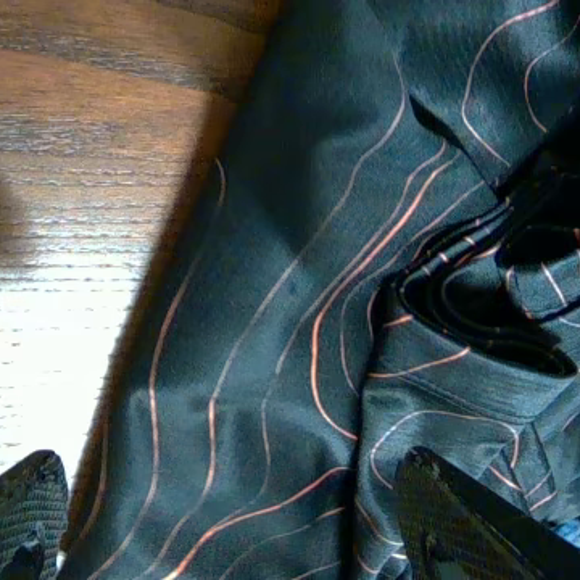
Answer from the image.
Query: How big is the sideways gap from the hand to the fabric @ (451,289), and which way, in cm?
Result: It's 6.5 centimetres to the right.
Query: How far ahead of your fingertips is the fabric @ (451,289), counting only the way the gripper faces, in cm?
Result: 6.8 centimetres.
